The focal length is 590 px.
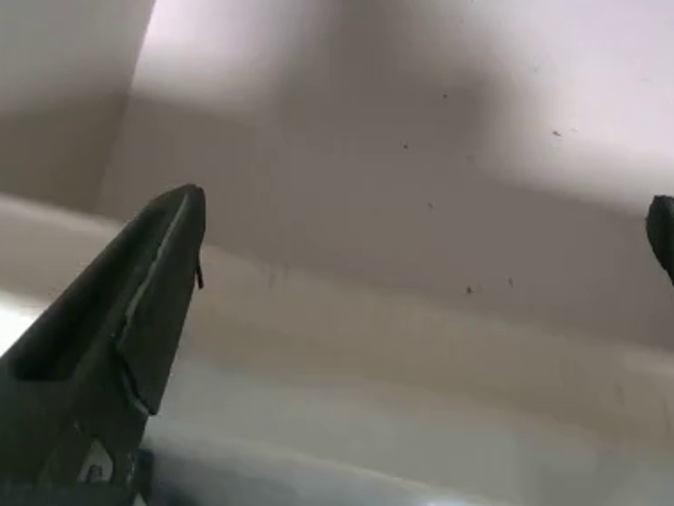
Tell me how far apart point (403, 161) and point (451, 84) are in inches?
1.73

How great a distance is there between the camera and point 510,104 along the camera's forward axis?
271mm

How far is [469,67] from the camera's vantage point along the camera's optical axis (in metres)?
0.273

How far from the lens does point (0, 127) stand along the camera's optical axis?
0.222m

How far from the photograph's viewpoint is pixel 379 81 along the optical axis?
0.279 m

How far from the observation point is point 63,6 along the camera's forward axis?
233 mm

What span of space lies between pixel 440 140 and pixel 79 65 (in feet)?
0.530

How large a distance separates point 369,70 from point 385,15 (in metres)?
0.028

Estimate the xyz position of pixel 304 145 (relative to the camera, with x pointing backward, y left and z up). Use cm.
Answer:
(-28.4, 1.5, 5.2)

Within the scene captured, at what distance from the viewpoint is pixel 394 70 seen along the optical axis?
0.278m

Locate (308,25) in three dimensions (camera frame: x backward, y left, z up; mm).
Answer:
(-282, 14, 111)

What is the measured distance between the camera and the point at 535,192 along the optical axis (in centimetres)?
27.0

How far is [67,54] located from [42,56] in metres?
0.013

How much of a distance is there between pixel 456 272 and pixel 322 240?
0.066m

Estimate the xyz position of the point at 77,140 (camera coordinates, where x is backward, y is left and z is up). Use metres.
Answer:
(-0.263, 0.113, 0.050)

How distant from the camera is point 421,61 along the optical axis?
27.6 centimetres

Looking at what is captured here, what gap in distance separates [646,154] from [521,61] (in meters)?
0.074

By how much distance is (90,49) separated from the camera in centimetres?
25.3
